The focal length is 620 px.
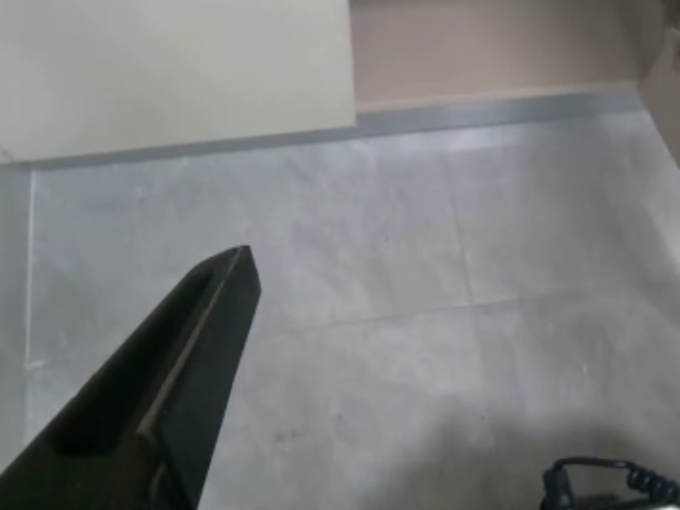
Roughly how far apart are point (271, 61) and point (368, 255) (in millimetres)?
281

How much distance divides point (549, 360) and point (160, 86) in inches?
21.01

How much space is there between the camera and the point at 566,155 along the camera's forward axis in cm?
82.2

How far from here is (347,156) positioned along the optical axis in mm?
829

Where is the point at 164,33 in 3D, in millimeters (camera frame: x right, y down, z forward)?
(-143, -187, 567)

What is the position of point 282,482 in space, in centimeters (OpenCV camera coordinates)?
(-6.4, 26.5, 73.0)

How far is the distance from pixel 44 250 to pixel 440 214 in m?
0.486

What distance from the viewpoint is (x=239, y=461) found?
2.429 ft

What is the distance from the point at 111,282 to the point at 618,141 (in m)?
0.686

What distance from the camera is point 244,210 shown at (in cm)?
81.9

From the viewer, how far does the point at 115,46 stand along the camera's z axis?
579mm

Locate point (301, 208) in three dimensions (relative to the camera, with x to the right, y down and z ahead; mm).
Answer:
(-44, -59, 817)

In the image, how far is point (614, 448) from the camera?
2.355ft

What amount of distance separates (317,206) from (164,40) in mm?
295

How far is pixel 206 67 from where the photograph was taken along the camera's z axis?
2.003 feet

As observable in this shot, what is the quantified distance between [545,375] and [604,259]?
0.590 ft

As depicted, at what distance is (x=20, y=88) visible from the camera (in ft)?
2.042

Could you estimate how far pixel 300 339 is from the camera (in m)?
0.778
